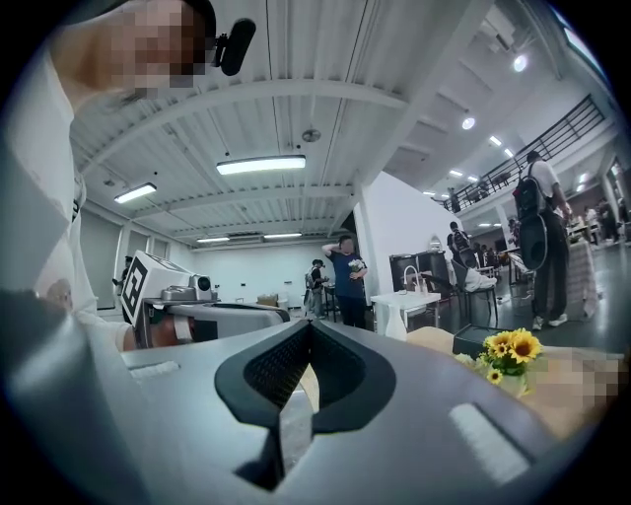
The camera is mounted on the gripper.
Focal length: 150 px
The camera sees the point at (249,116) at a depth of 1288 mm.
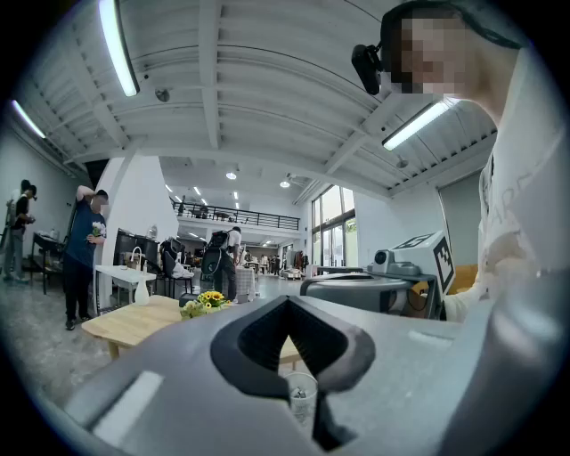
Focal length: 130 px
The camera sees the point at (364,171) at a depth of 2306 mm.
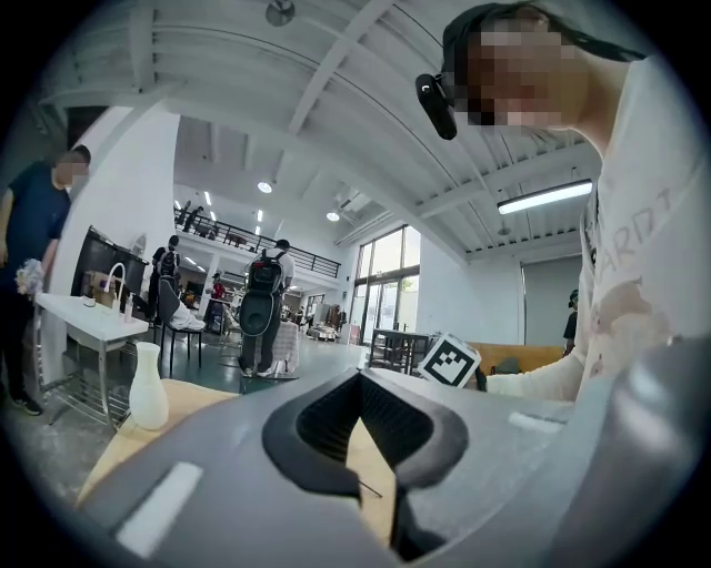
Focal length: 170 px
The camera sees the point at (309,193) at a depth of 5858 mm.
